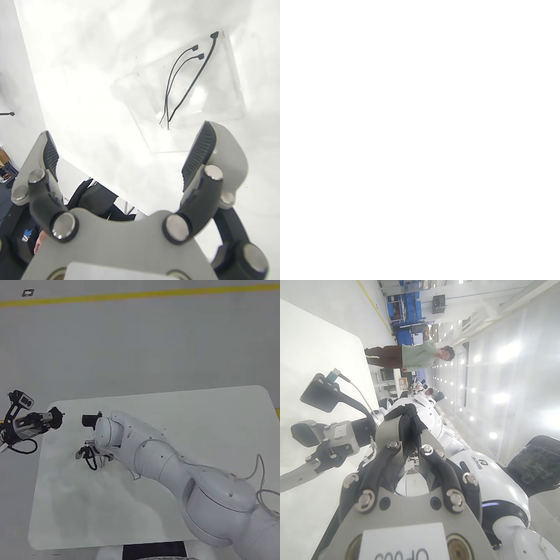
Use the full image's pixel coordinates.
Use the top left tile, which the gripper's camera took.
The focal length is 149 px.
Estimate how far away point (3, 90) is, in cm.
202.5
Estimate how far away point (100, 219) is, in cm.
6.3
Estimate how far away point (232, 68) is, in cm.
12.9
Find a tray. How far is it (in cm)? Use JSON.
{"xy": [239, 97], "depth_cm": 13.7}
